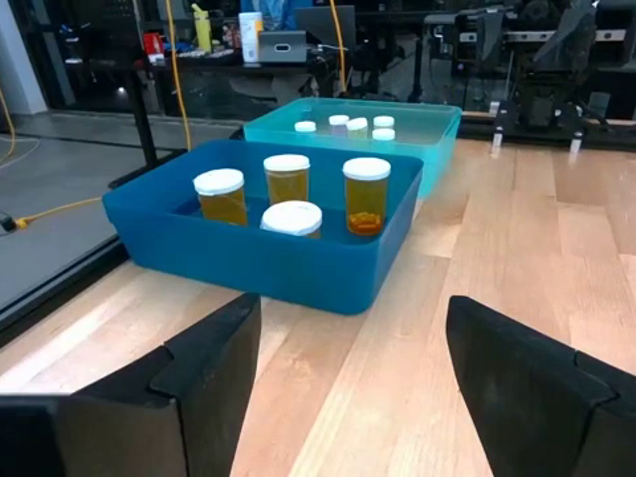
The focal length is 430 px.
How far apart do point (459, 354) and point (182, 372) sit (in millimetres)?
61

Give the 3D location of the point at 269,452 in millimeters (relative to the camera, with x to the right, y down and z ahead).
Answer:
(-27, 117, 233)

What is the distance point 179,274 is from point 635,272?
1.299 ft

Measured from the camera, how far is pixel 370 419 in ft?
0.817

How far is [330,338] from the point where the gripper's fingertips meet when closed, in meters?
0.206

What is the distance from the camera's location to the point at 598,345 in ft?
0.960

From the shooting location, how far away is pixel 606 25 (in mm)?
430

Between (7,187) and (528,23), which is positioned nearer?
(528,23)

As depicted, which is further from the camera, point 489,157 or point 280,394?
point 489,157

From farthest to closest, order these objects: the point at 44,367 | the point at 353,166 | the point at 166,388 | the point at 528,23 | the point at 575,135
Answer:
the point at 575,135
the point at 528,23
the point at 353,166
the point at 44,367
the point at 166,388

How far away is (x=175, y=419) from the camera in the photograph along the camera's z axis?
59 millimetres

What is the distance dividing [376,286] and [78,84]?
440.2cm

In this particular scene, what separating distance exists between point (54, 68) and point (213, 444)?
4605 millimetres

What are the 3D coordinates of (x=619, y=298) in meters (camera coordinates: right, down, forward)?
(0.237, 0.047, 0.334)

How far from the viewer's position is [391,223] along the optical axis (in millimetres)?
317

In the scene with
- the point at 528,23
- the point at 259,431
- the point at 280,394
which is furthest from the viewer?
the point at 528,23

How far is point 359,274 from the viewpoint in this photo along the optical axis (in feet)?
0.992

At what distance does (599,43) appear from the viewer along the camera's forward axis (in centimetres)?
44.5

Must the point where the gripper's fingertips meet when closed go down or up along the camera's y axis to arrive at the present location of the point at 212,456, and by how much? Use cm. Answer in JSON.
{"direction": "down", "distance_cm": 1.8}

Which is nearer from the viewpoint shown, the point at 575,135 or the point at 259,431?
the point at 259,431

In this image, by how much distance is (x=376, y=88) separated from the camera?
254.2 cm

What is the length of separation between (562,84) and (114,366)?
0.655m

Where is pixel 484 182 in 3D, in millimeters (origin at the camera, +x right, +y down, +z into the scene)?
(209, -71, 538)

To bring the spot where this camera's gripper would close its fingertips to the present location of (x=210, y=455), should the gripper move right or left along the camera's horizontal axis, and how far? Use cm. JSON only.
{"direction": "left", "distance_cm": 2.8}

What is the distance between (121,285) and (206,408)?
341 mm

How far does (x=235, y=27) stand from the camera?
81.67 inches

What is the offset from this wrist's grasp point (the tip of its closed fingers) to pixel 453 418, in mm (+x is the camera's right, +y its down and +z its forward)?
(69, 84, 138)
